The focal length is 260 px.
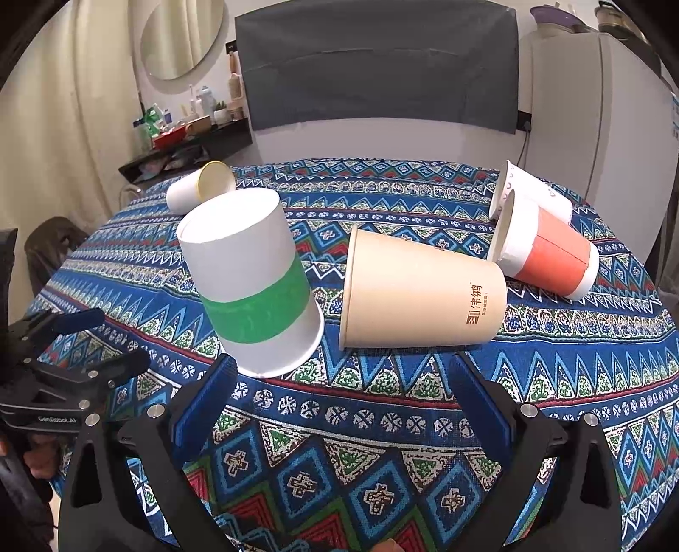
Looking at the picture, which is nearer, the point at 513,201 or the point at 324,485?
the point at 324,485

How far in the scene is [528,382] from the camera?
123 mm

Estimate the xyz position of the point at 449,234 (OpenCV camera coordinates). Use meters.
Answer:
(0.111, -0.049, 0.245)

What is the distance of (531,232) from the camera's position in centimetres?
14.5

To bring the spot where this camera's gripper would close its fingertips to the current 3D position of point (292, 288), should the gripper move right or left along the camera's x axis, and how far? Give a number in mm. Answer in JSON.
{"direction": "left", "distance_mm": 25}

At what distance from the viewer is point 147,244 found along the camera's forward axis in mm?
293

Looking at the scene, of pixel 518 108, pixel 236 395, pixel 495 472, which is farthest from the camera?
pixel 518 108

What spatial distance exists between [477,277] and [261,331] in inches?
4.49

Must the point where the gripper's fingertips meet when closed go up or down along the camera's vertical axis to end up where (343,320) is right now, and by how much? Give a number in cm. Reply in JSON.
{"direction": "up", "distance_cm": 2.0}

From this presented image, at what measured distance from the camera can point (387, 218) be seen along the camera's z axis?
27.3 centimetres

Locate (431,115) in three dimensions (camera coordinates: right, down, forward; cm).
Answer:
(36.0, -65.8, 83.0)

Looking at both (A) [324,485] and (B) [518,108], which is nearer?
(A) [324,485]

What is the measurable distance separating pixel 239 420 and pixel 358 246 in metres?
0.115

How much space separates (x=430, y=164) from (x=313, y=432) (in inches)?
17.26

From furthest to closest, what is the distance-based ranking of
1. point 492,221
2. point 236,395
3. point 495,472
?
point 492,221 > point 236,395 > point 495,472

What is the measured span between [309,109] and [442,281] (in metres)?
1.078

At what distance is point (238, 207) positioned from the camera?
111 mm

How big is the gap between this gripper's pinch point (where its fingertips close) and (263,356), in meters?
0.045

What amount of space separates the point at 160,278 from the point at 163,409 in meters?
0.218

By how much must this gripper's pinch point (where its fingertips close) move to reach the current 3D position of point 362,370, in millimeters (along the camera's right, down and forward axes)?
(12, 15, 17)

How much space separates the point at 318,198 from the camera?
0.324 meters

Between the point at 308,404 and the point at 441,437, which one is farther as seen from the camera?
the point at 308,404

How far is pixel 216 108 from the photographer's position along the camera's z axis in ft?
3.000

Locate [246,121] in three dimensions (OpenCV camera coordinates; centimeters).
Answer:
(-42.5, -73.6, 97.5)

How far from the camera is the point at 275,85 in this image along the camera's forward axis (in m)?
0.848

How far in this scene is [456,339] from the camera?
5.02 inches

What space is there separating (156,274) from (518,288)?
1.158 feet
